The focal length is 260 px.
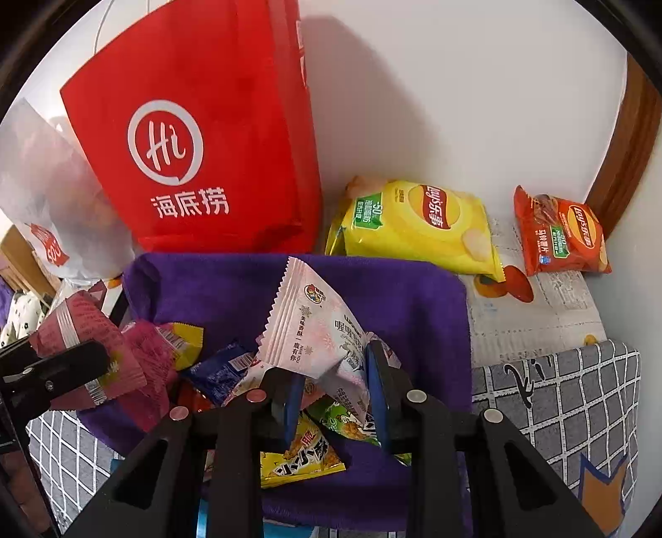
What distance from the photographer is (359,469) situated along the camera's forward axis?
13.8 centimetres

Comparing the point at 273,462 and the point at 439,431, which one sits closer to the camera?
the point at 439,431

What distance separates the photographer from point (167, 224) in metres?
0.232

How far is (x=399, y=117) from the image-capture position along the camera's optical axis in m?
0.242

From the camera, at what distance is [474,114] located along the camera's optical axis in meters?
0.223

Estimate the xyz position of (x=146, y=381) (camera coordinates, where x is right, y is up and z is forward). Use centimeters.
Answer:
(-9.4, -5.5, 9.6)

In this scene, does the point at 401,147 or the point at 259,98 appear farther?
the point at 401,147

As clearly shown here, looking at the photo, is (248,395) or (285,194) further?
(285,194)

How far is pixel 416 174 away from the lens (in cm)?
29.4

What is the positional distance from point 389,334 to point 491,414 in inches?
5.58

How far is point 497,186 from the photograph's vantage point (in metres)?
0.288

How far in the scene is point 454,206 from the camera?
25.3 cm

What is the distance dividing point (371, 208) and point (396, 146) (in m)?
0.095

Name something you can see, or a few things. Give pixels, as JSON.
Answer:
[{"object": "grey checked cloth", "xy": [561, 399]}]

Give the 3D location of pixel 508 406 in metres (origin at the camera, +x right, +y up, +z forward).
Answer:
(0.146, -0.111, 0.151)

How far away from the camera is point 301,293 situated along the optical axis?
0.104 metres

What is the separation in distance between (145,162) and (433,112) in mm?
296

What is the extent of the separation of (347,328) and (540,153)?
1.169 feet
